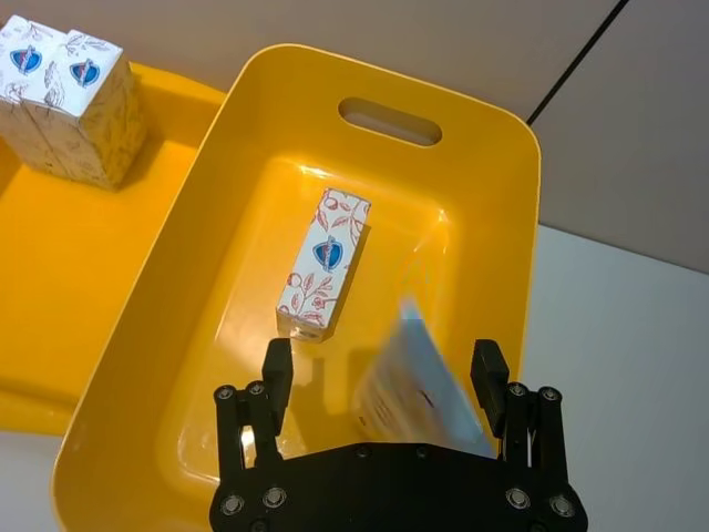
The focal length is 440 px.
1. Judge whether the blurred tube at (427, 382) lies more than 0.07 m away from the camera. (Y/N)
Y
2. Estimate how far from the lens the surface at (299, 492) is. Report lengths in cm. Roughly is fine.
Roughly 11 cm from the viewpoint.
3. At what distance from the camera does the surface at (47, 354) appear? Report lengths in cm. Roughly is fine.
About 31 cm.
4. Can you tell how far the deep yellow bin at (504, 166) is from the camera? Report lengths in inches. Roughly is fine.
The depth is 12 in.
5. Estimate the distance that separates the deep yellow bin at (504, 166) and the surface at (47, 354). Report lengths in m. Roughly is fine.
Somewhere around 0.36 m.
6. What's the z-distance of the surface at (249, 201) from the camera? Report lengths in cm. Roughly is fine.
Roughly 36 cm from the viewpoint.
